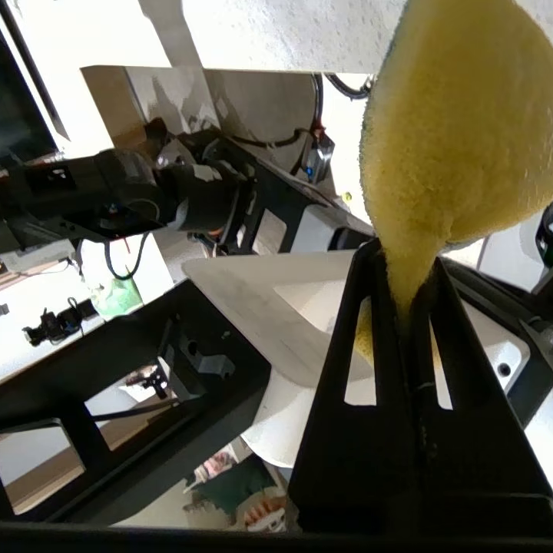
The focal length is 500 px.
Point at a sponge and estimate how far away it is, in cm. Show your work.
Position in the image: (469, 122)
Edges: (362, 194), (552, 44)
Size in the image = √((552 - 362)² + (194 - 44)²) = 242 px
Actual size ≈ 5.3 cm
Distance from the camera = focal length · actual size / size in the image = 500 · 5.3 / 242 = 11.0 cm
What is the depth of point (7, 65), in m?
1.13
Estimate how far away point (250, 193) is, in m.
0.62
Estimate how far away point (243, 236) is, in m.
0.65
